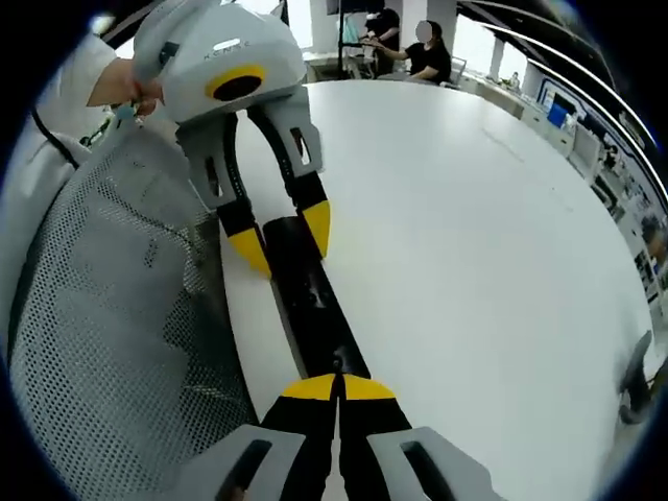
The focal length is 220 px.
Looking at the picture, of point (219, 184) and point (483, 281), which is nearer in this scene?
point (219, 184)

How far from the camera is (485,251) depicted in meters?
0.19

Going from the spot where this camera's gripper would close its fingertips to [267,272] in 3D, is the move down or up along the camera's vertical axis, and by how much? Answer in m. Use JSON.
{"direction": "up", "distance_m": 0.051}

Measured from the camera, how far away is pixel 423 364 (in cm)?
13.8

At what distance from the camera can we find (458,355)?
5.47 inches

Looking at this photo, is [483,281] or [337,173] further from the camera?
[337,173]

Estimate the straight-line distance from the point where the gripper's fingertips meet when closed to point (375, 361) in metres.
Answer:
0.02

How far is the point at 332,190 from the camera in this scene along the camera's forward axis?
0.743 ft

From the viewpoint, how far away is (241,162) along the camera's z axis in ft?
0.88

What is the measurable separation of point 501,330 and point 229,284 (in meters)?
0.24

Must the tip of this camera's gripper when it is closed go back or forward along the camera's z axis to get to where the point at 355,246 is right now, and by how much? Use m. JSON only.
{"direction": "forward", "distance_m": 0.061}

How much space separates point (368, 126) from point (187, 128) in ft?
1.00

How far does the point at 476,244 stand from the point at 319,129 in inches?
11.34

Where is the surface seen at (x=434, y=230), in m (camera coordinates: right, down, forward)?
(0.097, -0.036, 0.199)

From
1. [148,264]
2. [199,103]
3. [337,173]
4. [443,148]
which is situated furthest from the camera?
[443,148]

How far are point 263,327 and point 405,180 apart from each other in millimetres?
218

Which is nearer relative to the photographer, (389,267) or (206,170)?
(206,170)

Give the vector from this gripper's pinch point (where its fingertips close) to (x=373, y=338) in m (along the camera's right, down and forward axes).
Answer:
(0.015, -0.005, 0.021)

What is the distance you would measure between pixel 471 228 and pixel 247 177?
0.878 ft

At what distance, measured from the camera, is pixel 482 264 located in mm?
178

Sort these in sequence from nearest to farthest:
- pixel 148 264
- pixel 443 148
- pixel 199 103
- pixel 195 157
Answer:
1. pixel 199 103
2. pixel 195 157
3. pixel 148 264
4. pixel 443 148

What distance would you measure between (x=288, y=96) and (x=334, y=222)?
120 mm

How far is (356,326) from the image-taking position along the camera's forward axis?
154 millimetres

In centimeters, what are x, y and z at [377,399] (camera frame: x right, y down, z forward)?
(1.6, 5.1, 7.4)

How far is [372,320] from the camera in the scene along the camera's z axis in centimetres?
15.6

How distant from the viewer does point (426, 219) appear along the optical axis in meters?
0.20

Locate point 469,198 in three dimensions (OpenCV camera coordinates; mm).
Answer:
(163, -84, 224)
